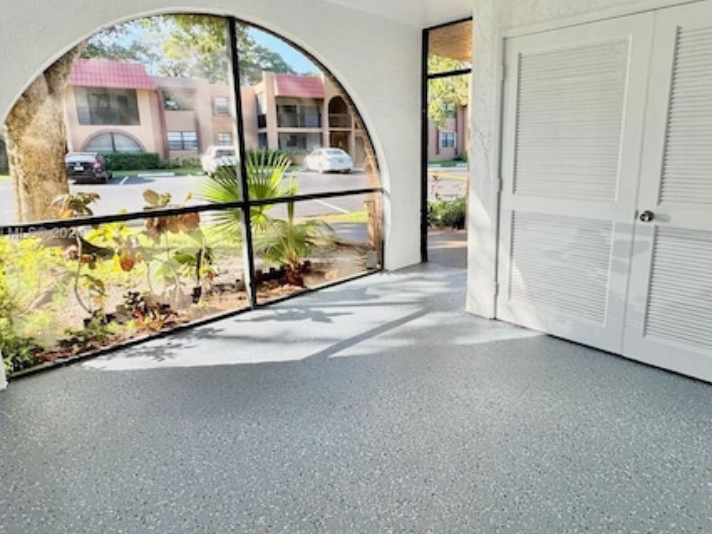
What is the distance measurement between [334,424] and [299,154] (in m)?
2.49

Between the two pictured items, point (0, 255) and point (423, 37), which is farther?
point (423, 37)

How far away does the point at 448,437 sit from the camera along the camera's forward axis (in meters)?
2.13

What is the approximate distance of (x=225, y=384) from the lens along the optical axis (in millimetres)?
2740

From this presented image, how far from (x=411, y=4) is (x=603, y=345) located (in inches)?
123

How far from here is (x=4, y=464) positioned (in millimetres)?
2196

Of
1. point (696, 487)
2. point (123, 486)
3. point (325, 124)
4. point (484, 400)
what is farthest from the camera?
point (325, 124)

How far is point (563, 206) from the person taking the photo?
2731 mm

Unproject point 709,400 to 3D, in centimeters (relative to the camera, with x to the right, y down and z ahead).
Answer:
(189, 71, 220)

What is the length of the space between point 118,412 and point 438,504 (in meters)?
1.74

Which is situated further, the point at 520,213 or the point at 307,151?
the point at 307,151

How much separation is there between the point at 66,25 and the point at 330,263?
276 centimetres

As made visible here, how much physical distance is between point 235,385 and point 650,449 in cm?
218

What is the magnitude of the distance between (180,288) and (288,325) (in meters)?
0.91

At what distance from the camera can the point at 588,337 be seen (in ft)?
9.19

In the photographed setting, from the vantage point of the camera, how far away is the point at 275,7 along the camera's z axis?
131 inches

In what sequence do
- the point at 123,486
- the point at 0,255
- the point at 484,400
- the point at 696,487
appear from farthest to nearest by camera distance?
the point at 0,255, the point at 484,400, the point at 123,486, the point at 696,487

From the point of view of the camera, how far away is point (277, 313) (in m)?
3.82

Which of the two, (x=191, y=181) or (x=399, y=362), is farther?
(x=191, y=181)

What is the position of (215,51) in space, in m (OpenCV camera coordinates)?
(-1.02, -1.62, 3.29)

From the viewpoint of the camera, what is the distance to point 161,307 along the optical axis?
359cm

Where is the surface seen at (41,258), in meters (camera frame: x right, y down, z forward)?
(-1.91, -0.07, 2.96)

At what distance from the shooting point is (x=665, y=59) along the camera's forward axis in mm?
2119
